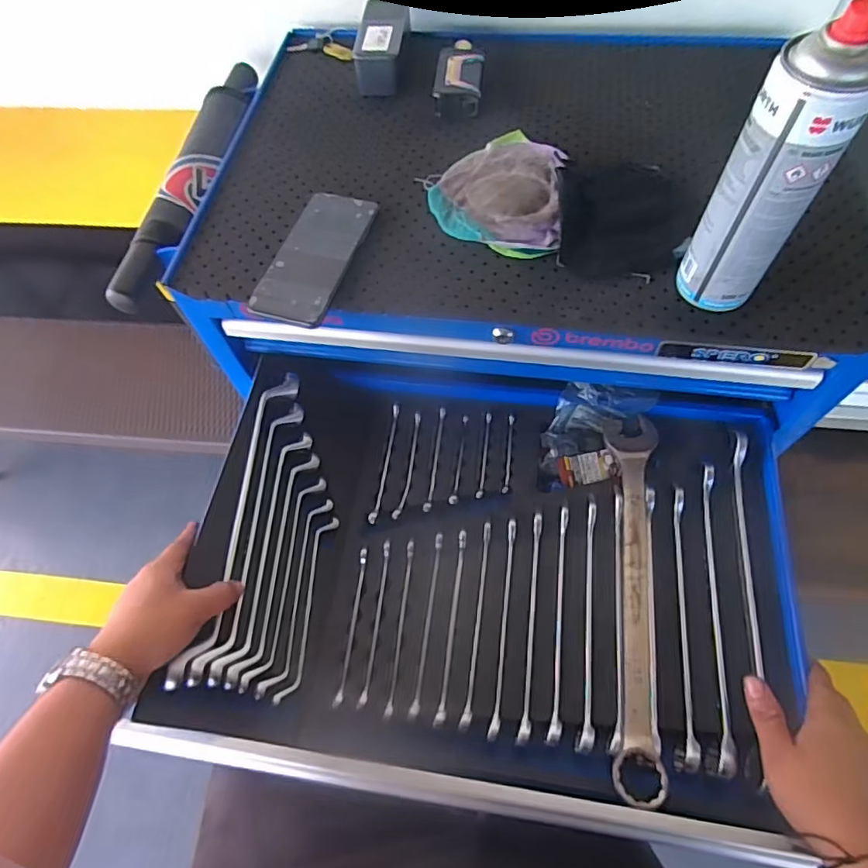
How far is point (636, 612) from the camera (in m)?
0.516
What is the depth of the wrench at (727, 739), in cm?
50.9
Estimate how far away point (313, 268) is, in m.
0.533
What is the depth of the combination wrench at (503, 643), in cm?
52.5
